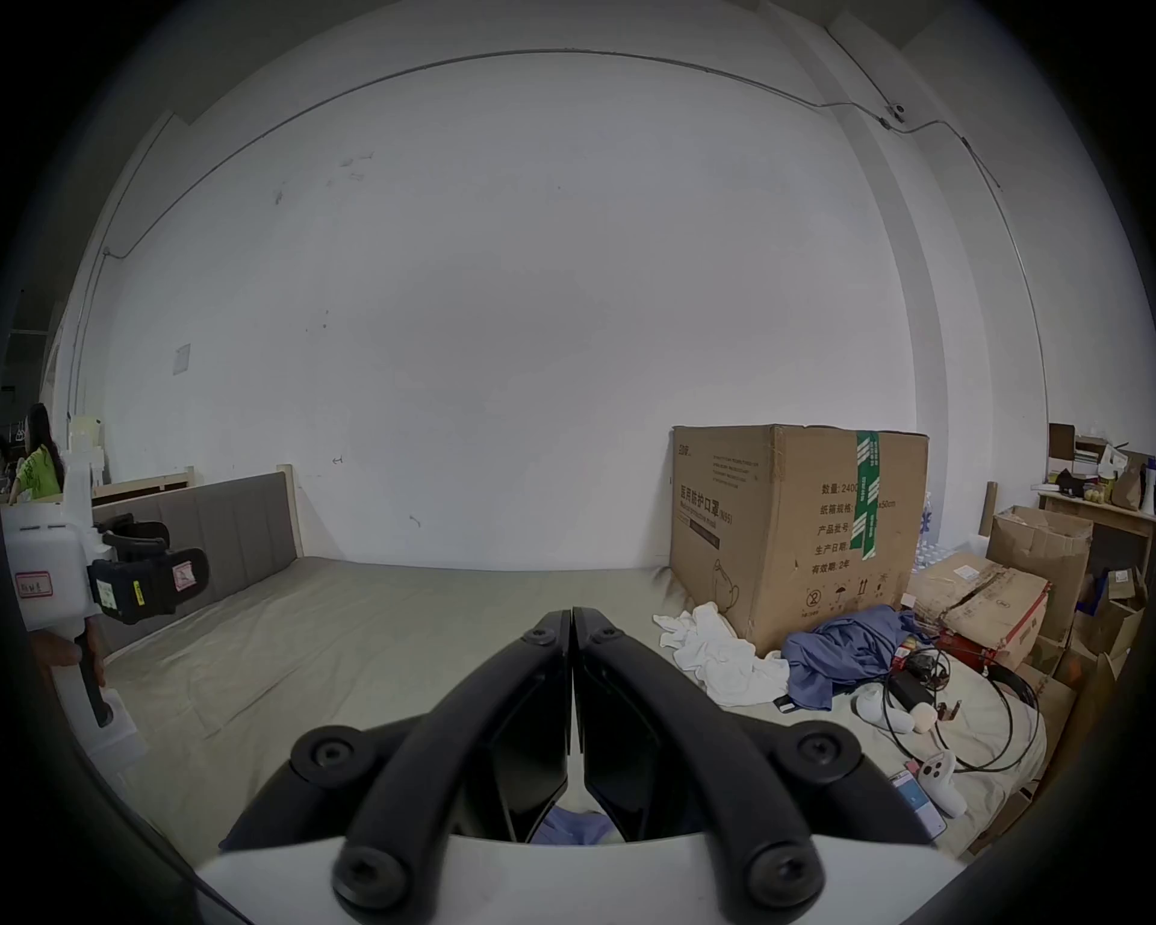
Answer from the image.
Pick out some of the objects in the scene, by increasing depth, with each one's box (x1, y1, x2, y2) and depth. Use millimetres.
1. white cloth: [653, 602, 789, 707]; 518 mm
2. large cardboard box: [671, 425, 928, 655]; 552 mm

